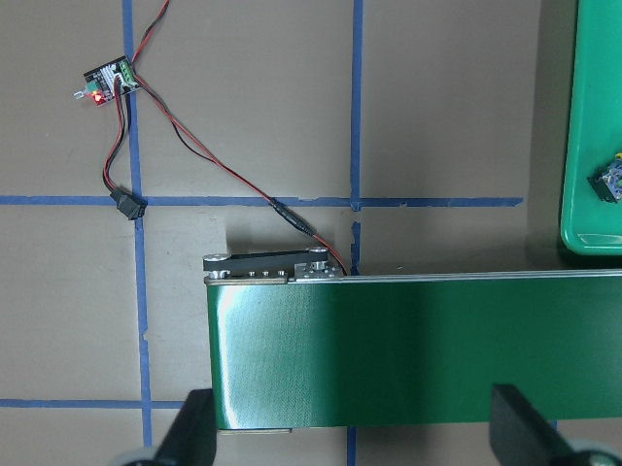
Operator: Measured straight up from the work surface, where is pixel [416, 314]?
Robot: 7.4 centimetres
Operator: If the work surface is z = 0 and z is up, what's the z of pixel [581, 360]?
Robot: 7.4 centimetres
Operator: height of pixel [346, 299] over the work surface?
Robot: 7.3 centimetres
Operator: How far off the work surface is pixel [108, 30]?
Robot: 0.0 centimetres
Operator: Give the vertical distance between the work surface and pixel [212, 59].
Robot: 0.0 centimetres
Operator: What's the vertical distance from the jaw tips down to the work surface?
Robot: 34.5 centimetres
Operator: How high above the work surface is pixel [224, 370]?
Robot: 7.5 centimetres
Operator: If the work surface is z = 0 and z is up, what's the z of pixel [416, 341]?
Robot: 7.4 centimetres
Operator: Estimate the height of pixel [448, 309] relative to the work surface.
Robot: 7.4 centimetres
